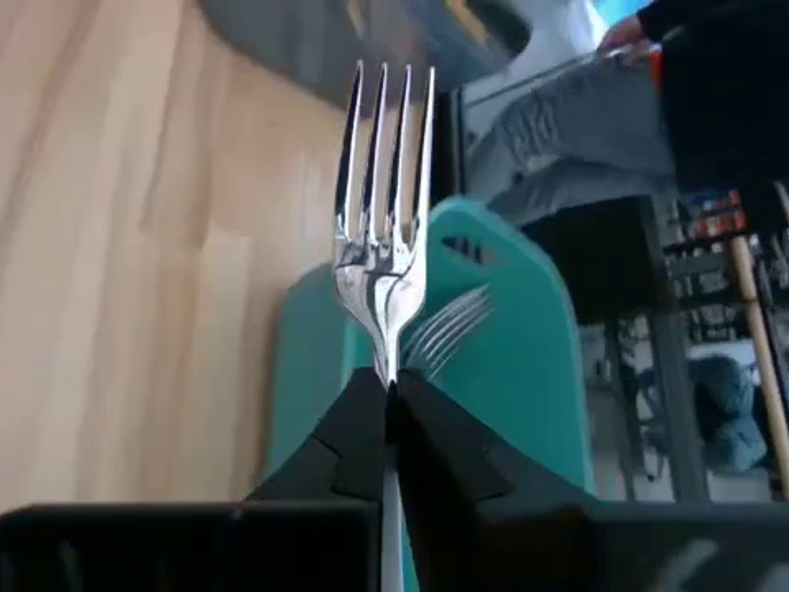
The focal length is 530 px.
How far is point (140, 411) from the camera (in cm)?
17.6
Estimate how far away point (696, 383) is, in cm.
221.2
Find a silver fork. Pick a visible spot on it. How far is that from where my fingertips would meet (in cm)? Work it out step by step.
Where the fingertips would meet: at (396, 389), depth ≈ 10.9 cm
Silver fork: at (382, 240), depth ≈ 11.7 cm
Forward = object depth - fingertip depth = 11.7 - 10.9 = 0.8 cm
Right of the fingertips ≈ -0.2 cm
Down from the fingertips ≈ -3.1 cm
Total distance = √(forward² + right² + down²) = √(0.8² + (-0.2)² + (-3.1)²) = 3.2 cm
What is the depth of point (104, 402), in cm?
16.8
